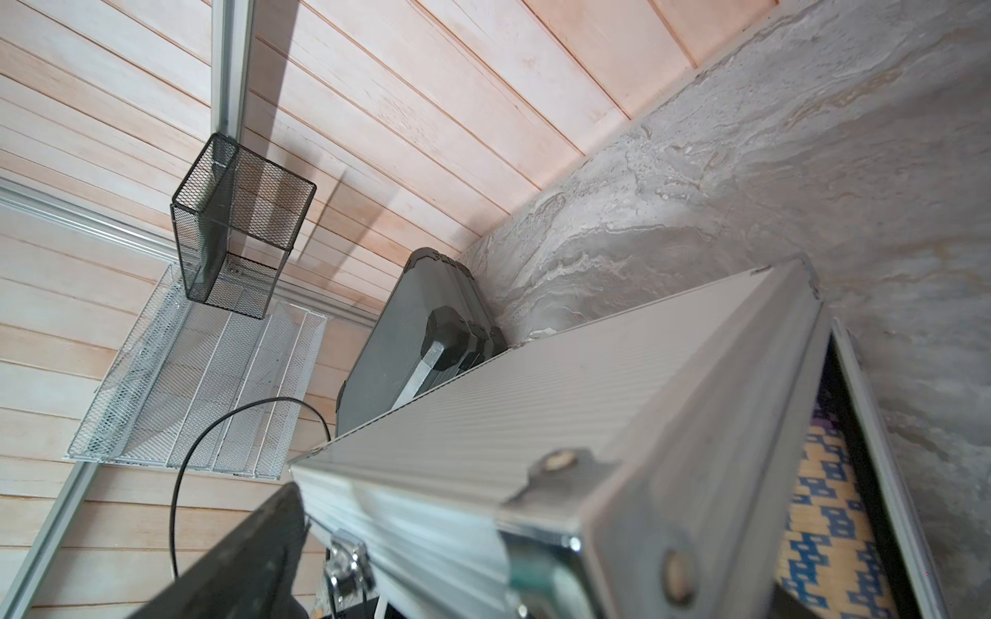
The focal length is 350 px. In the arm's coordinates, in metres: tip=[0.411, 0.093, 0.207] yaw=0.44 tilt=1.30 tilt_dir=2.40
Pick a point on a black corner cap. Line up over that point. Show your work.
Black corner cap: at (449, 329)
Spot straight below the gripper: (769, 543)
Error right in the image: about -0.181 m
Error up in the image: about 0.181 m
Image right, in the arm's axes = (cos(yaw), sin(yaw)) = (cos(0.44), sin(0.44)) = (0.905, 0.426)
Image up, in the arm's axes = (-sin(yaw), cos(yaw)) = (-0.426, 0.905)
Move = error right * image right + error up * image up = -0.181 * (0.905, 0.426) + 0.181 * (-0.426, 0.905) = (-0.241, 0.087) m
Goal = tip + move = (0.411, 0.093) + (-0.241, 0.087) = (0.170, 0.180) m
Distance to move = sqrt((-0.241)^2 + 0.087^2) = 0.256 m
Lined up before moving (within 0.02 m)? 0.256 >= 0.02, so no
